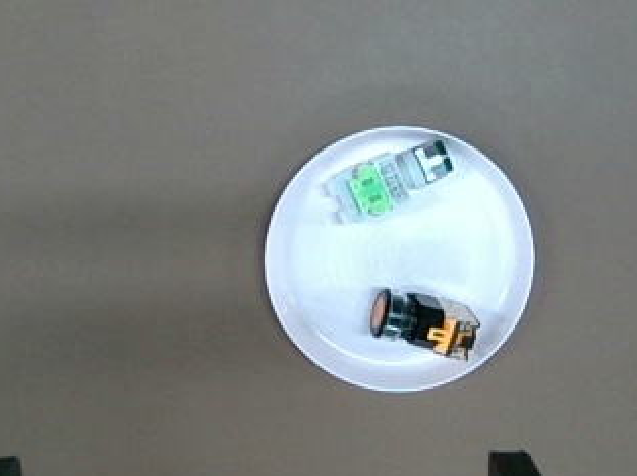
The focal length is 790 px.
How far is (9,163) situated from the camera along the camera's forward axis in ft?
1.808

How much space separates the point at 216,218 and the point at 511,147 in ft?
0.697

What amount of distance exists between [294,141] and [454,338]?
17.3 cm

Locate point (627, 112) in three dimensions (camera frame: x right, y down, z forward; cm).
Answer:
(21.4, -8.7, 54.3)

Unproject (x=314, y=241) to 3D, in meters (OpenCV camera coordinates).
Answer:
(-0.003, 0.002, 0.556)

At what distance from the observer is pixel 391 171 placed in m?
0.521

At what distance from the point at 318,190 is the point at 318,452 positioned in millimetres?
192

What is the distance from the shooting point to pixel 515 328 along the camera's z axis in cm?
56.8

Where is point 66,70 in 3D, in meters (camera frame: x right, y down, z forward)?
(-0.176, -0.117, 0.540)

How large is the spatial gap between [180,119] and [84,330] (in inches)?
6.60

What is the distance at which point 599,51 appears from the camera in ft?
1.761

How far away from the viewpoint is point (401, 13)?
0.533 meters

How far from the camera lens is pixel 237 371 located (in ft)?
1.883

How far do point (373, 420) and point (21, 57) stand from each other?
1.177 ft

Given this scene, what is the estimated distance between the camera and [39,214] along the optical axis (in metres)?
0.557

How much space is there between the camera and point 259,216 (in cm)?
55.6

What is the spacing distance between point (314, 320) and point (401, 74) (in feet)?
0.601

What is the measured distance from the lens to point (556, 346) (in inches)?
22.43
